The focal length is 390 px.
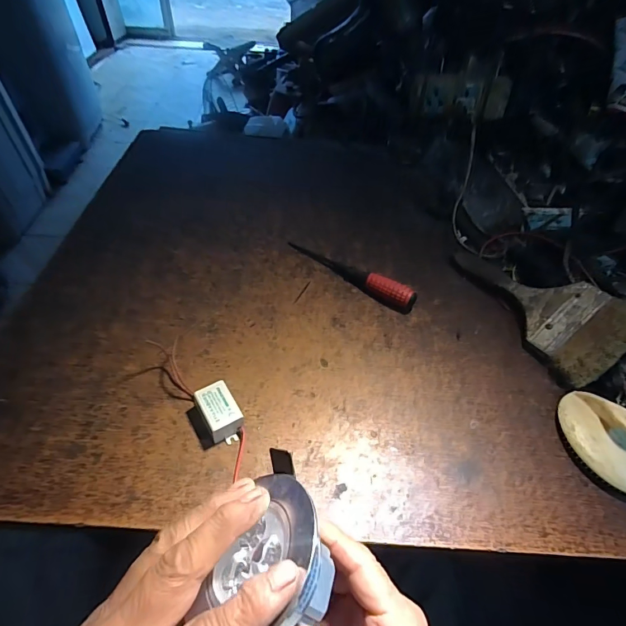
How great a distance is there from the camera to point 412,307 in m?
0.445

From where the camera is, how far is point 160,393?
0.348 m

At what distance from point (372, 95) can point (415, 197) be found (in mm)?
684

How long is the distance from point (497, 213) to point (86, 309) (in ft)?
1.796

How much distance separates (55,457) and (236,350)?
0.545ft

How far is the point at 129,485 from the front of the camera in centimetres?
29.6

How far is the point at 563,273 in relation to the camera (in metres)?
0.452

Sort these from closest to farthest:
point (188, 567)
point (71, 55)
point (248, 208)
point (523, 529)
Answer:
1. point (188, 567)
2. point (523, 529)
3. point (248, 208)
4. point (71, 55)

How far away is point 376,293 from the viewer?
17.50 inches

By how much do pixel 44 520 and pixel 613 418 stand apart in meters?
0.455

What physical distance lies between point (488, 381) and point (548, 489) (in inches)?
4.11

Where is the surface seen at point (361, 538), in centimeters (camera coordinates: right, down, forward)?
(3.5, 16.5, 28.8)

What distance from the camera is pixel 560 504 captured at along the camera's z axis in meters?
0.321

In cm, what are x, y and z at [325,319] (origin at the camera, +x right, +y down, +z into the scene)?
(1.4, 0.8, 42.4)

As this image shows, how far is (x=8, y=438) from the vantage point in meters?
0.311

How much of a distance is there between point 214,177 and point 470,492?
0.513 meters

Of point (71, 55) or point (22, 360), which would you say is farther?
point (71, 55)

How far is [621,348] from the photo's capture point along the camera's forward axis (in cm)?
37.2

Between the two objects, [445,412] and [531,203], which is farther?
[531,203]

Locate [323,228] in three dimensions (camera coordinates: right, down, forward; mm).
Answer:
(15, -113, 526)

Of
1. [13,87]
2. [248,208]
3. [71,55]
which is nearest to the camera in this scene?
[248,208]

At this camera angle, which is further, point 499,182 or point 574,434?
point 499,182

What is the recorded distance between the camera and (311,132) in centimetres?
212.1
